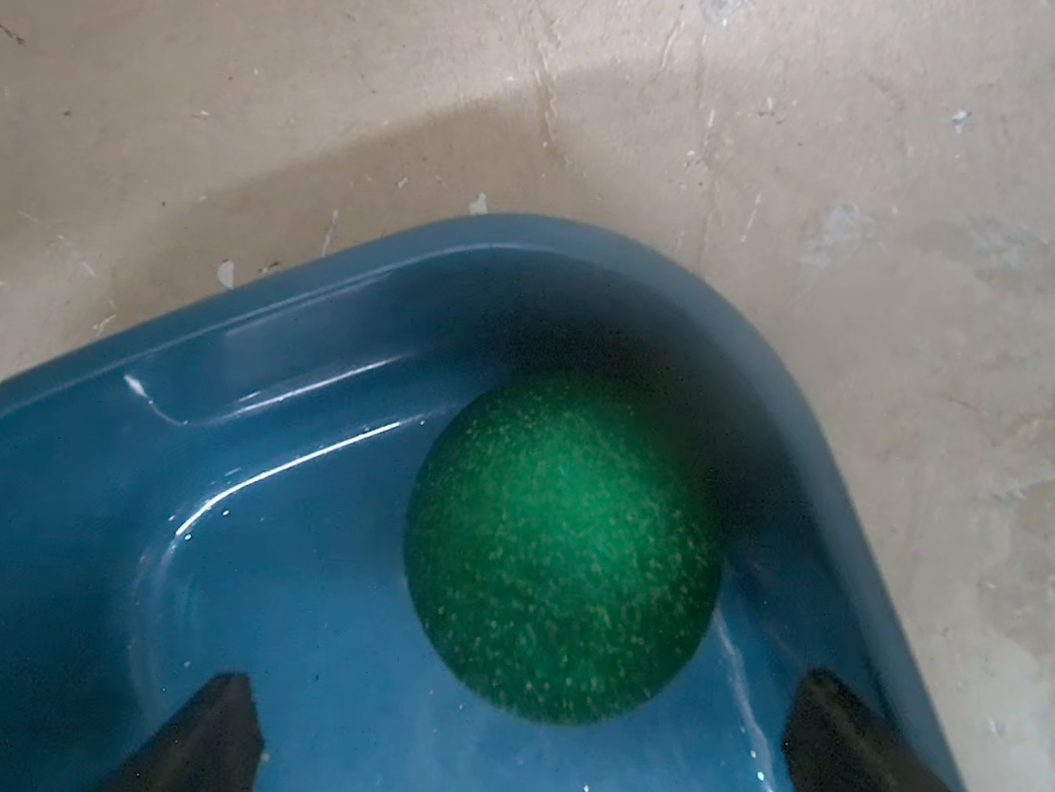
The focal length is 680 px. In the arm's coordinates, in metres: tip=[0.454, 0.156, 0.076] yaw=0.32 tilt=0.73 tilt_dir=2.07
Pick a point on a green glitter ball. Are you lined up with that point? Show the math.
Green glitter ball: at (565, 546)
Spot straight below the gripper: (535, 691)
Error right in the picture ≈ 0.005 m
Error up in the picture ≈ 0.022 m
Picture right, in the arm's axes = (cos(yaw), sin(yaw)) = (cos(0.32), sin(0.32)) = (0.949, 0.315)
Picture up, in the arm's axes = (-sin(yaw), cos(yaw)) = (-0.315, 0.949)
Move = error right × picture right + error up × picture up = 0.005 × (0.949, 0.315) + 0.022 × (-0.315, 0.949) = (-0.002, 0.022) m
Target = tip + move = (0.454, 0.156) + (-0.002, 0.022) = (0.452, 0.178) m
Distance to move = √((-0.002)² + 0.022²) = 0.022 m
Lined up (within 0.02 m)? 0.022 ≥ 0.02, so no
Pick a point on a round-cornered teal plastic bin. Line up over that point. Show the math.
Round-cornered teal plastic bin: at (136, 529)
Spot straight below the gripper: (535, 691)
Error right in the picture ≈ -0.098 m
Error up in the picture ≈ 0.022 m
Picture right, in the arm's axes = (cos(yaw), sin(yaw)) = (cos(0.32), sin(0.32)) = (0.949, 0.315)
Picture up, in the arm's axes = (-sin(yaw), cos(yaw)) = (-0.315, 0.949)
Move = error right × picture right + error up × picture up = -0.098 × (0.949, 0.315) + 0.022 × (-0.315, 0.949) = (-0.100, -0.010) m
Target = tip + move = (0.454, 0.156) + (-0.100, -0.010) = (0.354, 0.146) m
Distance to move = √((-0.100)² + (-0.010)²) = 0.100 m
Lined up before moving (within 0.02 m)? 0.100 ≥ 0.02, so no
